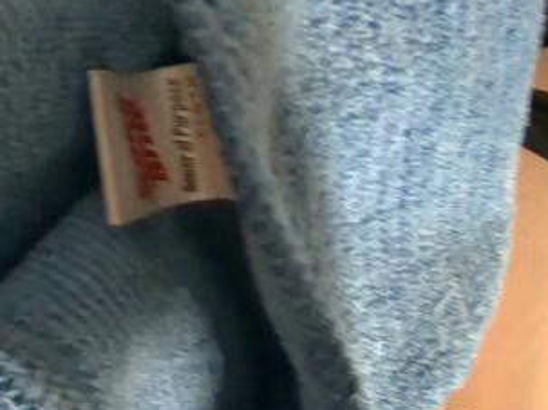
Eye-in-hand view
distance to the surface at (534, 383) minus distance to the surface at (66, 363) (mm) = 376
nearest pick (the surface at (444, 318), the surface at (149, 214)) = surface at (149, 214)
the surface at (40, 172) depth (mm) = 75
3D distance between the surface at (66, 363) and the surface at (4, 253) (mm) = 17
range to the surface at (85, 226) (mm) = 79
Euclidean the surface at (40, 172)–the surface at (85, 226) (mm) = 10
